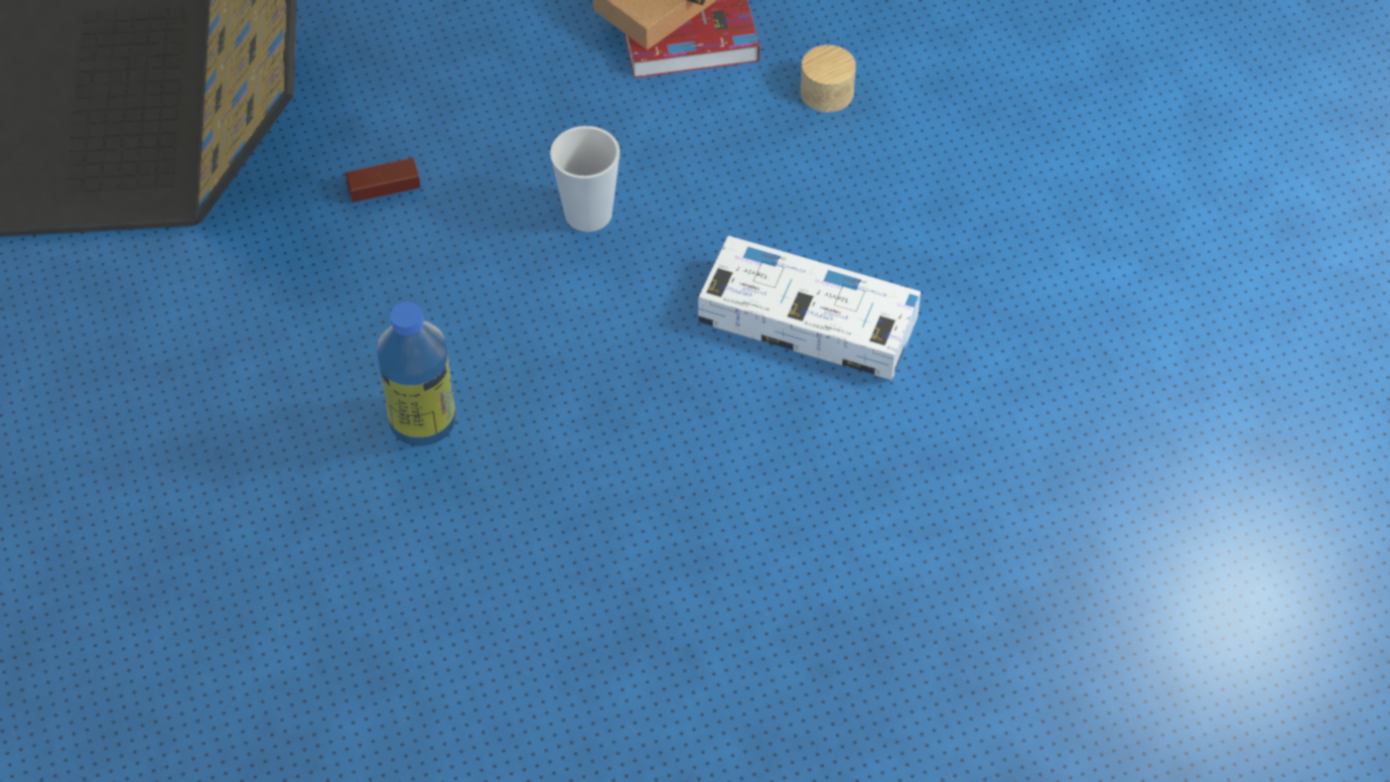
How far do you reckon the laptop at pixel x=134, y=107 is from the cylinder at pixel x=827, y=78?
roughly 2.4 feet

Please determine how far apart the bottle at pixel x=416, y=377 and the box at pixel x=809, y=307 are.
About 1.3 feet.

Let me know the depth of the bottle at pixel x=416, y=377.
Somewhere near 7.7 feet.

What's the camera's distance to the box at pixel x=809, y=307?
8.1 feet or so.

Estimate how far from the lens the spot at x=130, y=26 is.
It's roughly 9.0 feet from the lens.

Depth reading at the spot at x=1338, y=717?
That's 7.4 feet.

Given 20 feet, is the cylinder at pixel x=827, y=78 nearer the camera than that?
yes

